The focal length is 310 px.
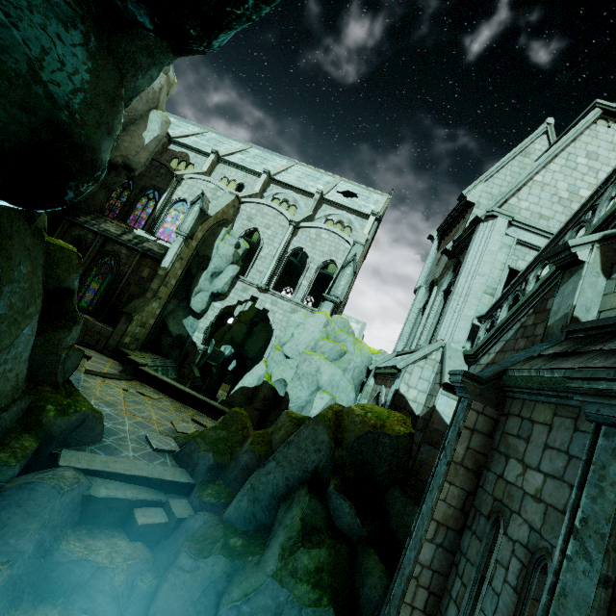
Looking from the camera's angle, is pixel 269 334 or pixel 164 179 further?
pixel 269 334

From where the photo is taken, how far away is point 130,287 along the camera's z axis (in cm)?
2244

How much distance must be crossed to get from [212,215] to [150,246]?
17.3ft

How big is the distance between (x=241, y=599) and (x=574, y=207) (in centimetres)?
1583

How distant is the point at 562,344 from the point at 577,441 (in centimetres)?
215

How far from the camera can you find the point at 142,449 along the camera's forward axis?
406 inches

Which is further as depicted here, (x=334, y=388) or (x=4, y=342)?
(x=334, y=388)

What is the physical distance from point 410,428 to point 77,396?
10.4 meters

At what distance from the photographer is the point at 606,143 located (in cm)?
1212

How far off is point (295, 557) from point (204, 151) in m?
35.6

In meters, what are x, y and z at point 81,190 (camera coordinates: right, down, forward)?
(-3.70, -1.93, 5.03)

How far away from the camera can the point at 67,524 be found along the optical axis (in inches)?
273

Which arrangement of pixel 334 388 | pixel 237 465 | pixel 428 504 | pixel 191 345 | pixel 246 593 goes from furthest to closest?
1. pixel 191 345
2. pixel 334 388
3. pixel 237 465
4. pixel 246 593
5. pixel 428 504

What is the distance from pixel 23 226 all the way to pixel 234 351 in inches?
1293

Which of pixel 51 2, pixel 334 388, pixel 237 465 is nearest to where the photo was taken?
pixel 51 2

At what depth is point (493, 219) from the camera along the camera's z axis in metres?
11.5

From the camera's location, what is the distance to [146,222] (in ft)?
89.9

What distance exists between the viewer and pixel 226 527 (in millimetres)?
7430

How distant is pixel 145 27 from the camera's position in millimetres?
4918

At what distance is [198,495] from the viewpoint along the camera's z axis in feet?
29.3

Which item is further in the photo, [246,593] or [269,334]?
[269,334]

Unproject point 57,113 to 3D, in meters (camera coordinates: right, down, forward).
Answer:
(-3.44, -2.67, 4.23)

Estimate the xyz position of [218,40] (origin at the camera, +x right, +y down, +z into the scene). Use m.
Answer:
(-1.40, -4.20, 4.84)
